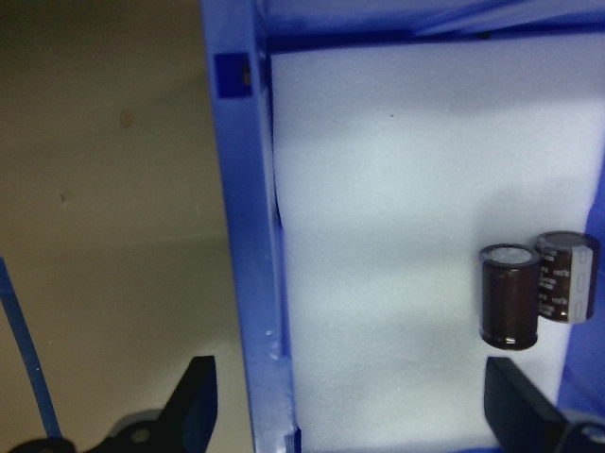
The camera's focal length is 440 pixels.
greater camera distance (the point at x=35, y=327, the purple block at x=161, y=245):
not in frame
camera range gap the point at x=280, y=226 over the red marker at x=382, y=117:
no red marker in view
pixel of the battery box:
x=248, y=237
